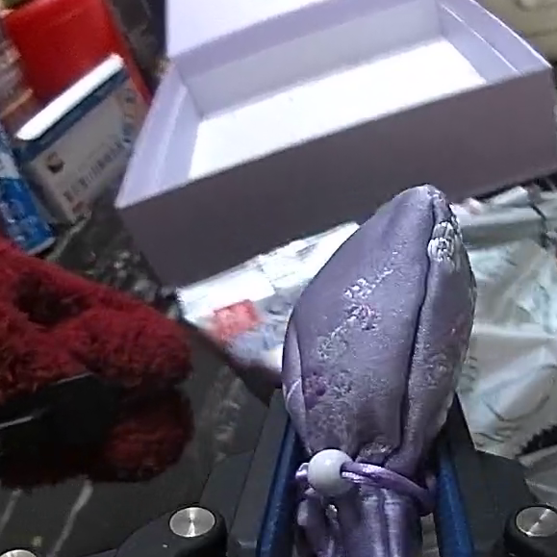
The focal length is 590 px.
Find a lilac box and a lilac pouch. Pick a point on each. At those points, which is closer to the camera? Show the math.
Lilac box: pixel (331, 78), depth ≈ 45.5 cm
Lilac pouch: pixel (379, 330), depth ≈ 9.6 cm
Depths: 9.6 < 45.5
Closer: lilac pouch
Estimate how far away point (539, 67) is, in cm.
26.3
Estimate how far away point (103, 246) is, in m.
0.367
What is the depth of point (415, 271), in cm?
9.8
